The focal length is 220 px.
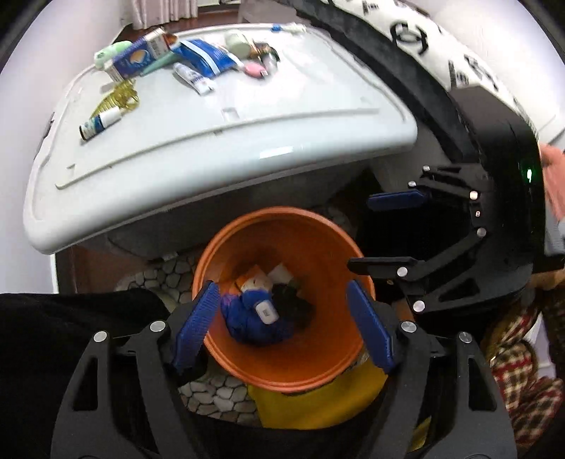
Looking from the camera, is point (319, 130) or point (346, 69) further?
point (346, 69)

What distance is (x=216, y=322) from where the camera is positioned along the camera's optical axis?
1.012ft

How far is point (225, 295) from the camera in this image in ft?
1.34

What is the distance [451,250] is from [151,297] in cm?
41.3

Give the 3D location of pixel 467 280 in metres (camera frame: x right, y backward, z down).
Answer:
(0.105, -0.090, 0.029)

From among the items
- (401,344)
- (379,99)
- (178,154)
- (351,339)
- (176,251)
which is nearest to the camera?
(401,344)

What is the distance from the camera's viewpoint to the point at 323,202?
0.60 metres

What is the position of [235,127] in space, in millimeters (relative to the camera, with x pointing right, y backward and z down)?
(-57, -228, -117)

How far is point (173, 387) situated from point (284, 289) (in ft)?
1.40

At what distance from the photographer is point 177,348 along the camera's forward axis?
63 millimetres

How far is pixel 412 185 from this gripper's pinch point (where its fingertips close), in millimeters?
143

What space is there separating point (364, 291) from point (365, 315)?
0.01 meters

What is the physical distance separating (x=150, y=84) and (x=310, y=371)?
0.49 meters

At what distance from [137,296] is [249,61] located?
44.5cm

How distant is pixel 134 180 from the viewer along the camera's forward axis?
0.592 feet

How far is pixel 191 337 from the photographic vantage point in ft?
0.25

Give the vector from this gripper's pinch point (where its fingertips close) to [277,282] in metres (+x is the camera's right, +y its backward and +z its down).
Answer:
(-0.015, -0.349, 0.084)

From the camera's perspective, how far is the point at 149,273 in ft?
1.50

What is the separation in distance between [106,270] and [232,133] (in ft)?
1.71

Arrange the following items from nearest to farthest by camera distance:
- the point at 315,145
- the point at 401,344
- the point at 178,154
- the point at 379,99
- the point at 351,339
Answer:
the point at 401,344 < the point at 178,154 < the point at 315,145 < the point at 351,339 < the point at 379,99

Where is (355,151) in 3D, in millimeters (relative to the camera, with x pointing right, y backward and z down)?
(90, -255, -99)

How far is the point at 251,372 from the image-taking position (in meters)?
0.22

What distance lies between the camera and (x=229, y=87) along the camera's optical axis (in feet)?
0.84

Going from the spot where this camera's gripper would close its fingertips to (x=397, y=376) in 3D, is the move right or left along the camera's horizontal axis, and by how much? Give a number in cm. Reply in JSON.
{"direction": "right", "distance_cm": 3.5}

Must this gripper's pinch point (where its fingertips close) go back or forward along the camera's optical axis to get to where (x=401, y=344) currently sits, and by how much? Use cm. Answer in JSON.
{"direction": "back", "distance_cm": 6.6}

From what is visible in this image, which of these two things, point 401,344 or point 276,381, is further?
point 276,381

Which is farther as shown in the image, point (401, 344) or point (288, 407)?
point (288, 407)
